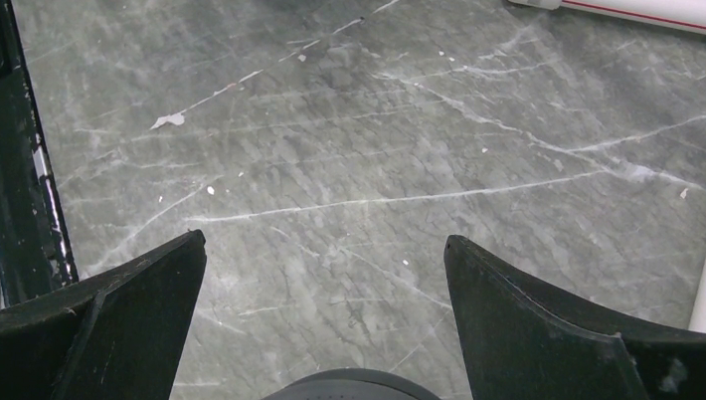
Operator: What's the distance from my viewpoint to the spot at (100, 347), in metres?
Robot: From the viewpoint of this photo, the spot at (100, 347) is 0.085 m away.
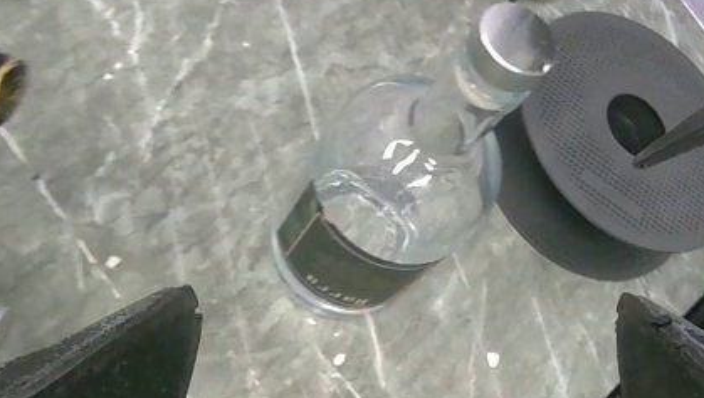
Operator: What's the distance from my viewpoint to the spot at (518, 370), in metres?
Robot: From the viewpoint of this photo, the spot at (518, 370) is 0.478 m away.
